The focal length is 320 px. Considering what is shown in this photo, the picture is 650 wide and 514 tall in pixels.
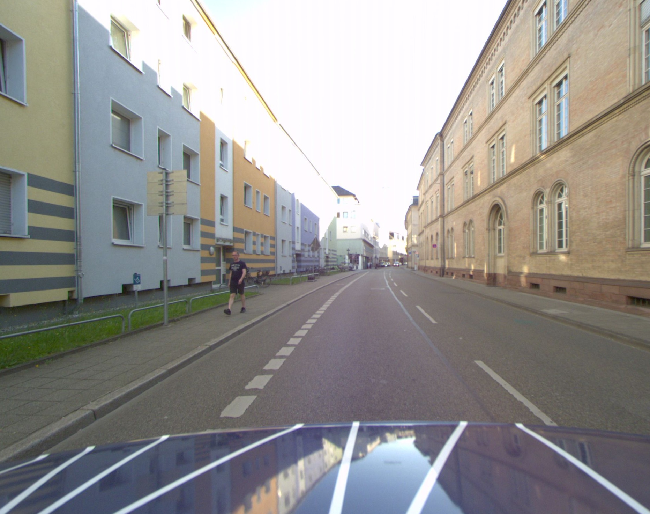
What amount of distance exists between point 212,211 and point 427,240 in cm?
2931

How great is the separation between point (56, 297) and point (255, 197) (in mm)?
13596

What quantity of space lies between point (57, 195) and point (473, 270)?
2143cm

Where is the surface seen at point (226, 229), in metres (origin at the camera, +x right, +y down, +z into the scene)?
(-4.83, -1.38, 16.72)

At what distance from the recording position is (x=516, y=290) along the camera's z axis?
47.1 feet

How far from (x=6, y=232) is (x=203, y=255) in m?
7.23

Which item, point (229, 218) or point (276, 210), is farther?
point (276, 210)

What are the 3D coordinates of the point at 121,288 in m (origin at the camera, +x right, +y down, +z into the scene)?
(-5.85, 0.92, 9.93)

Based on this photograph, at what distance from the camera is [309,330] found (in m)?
7.84

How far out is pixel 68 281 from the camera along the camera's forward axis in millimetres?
8364

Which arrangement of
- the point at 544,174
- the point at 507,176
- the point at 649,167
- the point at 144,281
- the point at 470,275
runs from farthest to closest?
the point at 470,275, the point at 507,176, the point at 544,174, the point at 144,281, the point at 649,167

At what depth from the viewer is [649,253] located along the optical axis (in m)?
7.19

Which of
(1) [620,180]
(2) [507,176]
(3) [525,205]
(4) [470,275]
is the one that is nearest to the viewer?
(1) [620,180]

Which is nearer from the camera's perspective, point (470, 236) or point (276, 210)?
point (470, 236)

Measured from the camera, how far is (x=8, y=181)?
7.27 m

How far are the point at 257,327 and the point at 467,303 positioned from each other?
8.35 meters

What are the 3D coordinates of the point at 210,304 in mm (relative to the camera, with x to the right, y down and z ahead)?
(-3615, 1555, 10727)

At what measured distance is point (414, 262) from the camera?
208 ft

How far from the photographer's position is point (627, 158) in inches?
314

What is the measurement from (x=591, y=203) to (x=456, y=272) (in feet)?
55.2

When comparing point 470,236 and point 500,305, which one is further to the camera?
point 470,236

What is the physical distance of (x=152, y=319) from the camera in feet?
28.3

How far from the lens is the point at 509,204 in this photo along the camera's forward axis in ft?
50.8
